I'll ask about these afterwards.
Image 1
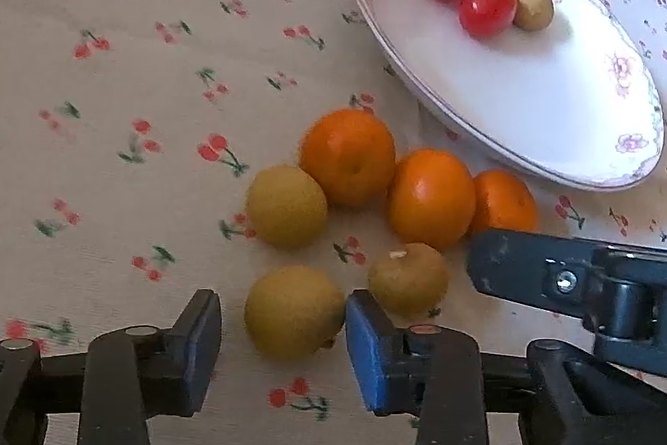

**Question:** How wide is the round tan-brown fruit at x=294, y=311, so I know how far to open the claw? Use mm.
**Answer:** 30 millimetres

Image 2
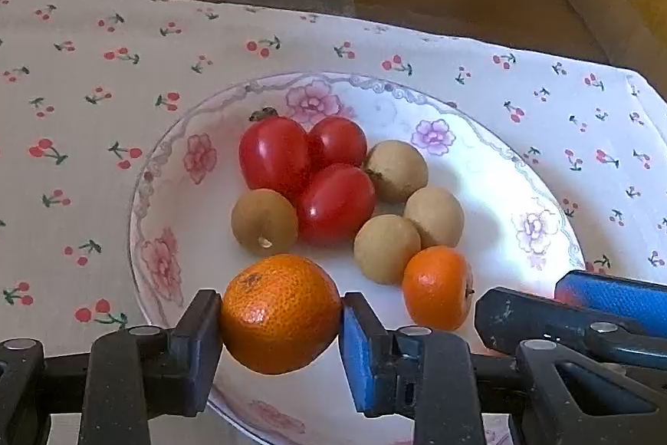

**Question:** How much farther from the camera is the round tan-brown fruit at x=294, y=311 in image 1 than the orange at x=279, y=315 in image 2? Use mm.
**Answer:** 24 millimetres

